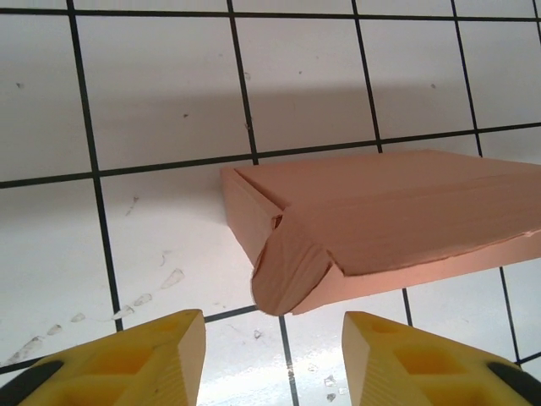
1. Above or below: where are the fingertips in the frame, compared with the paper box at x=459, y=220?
Below
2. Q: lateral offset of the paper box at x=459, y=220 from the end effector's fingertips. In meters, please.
0.061 m to the right
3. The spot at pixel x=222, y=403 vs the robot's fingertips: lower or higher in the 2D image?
Lower
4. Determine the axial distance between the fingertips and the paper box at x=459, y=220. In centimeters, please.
About 2.7 cm
